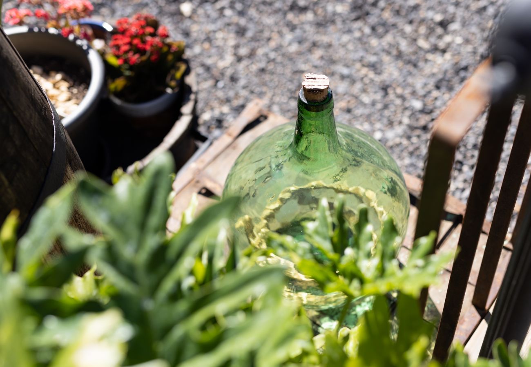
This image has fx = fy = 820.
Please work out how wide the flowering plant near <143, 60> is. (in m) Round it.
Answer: 0.2 m.
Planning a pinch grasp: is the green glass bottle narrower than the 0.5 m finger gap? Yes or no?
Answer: Yes.
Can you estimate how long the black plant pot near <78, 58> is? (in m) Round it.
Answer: 0.4 m.
